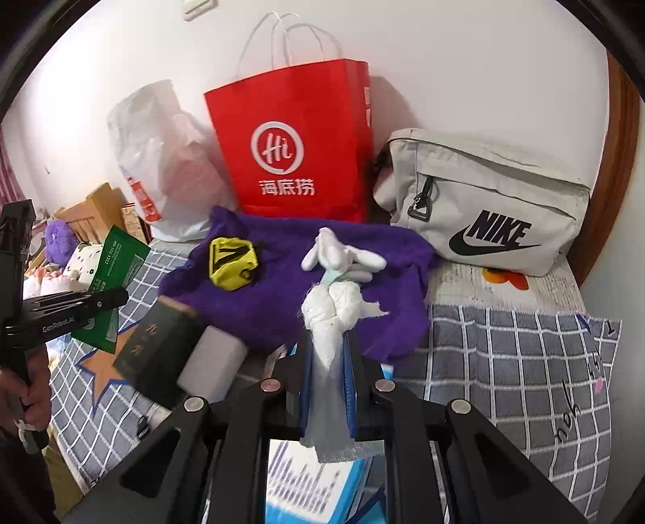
Operator: From the camera's point of view, which is nearer: the surface at (504, 173) or the surface at (229, 259)?
Robot: The surface at (504, 173)
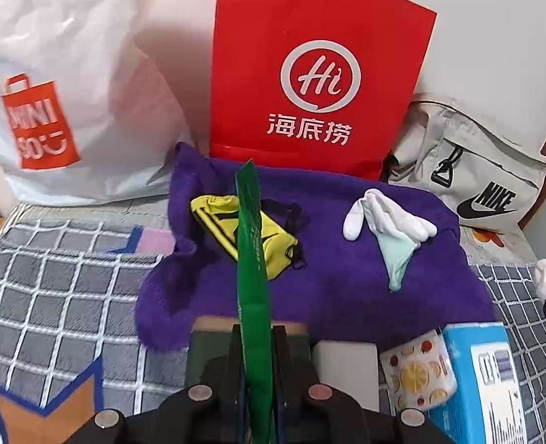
Operator: From the camera's point of view, which is nearer: the surface at (204, 223) or the surface at (371, 399)?
Robot: The surface at (371, 399)
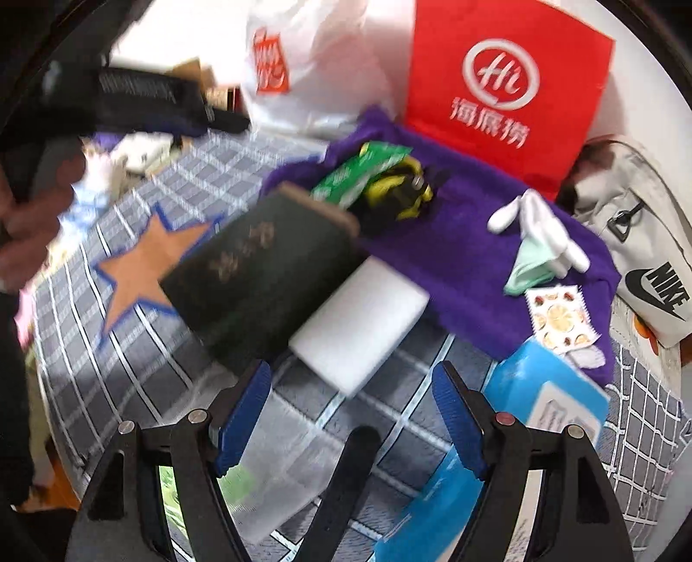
Operator: From the camera's point of view, which is nearer: the surface at (408, 477) or the surface at (473, 375)?
Robot: The surface at (408, 477)
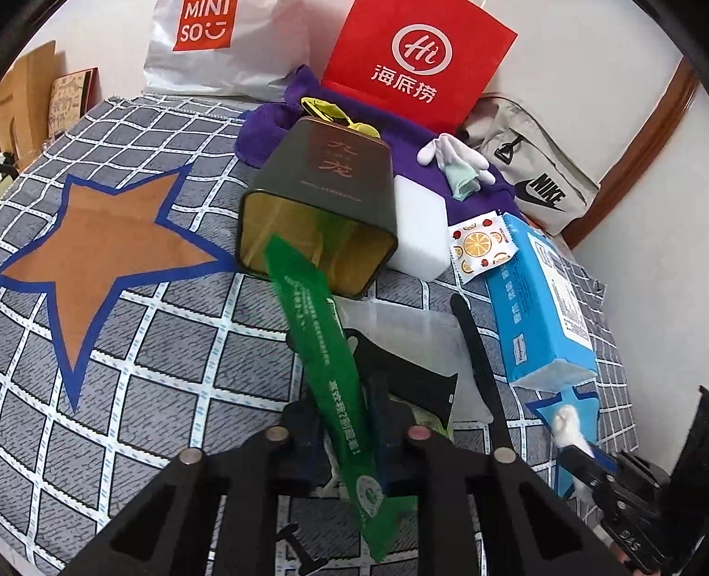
Operator: From the camera's point of view, which is nearer: the surface at (131, 216) or the surface at (274, 126)?
Robot: The surface at (131, 216)
